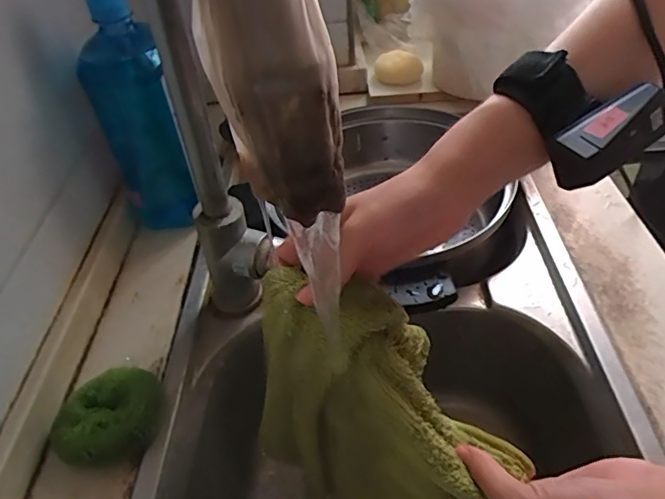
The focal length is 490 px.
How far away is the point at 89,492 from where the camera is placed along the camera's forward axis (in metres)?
0.371

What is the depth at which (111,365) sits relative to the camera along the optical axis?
1.471 ft

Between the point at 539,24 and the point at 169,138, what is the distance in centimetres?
48.9

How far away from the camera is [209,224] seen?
0.426 metres

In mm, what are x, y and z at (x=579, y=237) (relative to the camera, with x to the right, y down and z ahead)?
(272, -14, 541)

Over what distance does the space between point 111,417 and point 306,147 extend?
320 millimetres

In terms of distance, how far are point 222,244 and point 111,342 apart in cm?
14.9

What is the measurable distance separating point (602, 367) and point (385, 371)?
0.792ft

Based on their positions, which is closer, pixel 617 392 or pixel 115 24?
pixel 617 392

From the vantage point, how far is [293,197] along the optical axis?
7.19 inches

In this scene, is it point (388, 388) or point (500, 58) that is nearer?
point (388, 388)

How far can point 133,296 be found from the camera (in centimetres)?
51.6

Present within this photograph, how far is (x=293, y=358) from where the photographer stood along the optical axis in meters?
0.309

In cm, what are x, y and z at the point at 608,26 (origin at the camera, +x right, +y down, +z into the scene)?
(16.8, -13.6, 29.9)

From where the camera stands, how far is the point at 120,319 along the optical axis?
1.621 ft

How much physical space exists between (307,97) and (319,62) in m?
0.012

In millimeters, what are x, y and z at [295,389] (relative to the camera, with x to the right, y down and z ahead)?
(-24, 90, 316)

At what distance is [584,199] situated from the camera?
57.3cm

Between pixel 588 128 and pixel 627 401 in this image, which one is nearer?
pixel 588 128

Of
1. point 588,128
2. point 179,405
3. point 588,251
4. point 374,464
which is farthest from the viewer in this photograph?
point 588,251

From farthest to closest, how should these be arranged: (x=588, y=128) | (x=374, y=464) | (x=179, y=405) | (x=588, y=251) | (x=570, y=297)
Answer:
(x=588, y=251) > (x=570, y=297) > (x=179, y=405) > (x=374, y=464) > (x=588, y=128)

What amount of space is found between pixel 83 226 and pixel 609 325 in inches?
21.06

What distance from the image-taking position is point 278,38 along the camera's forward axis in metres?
0.154
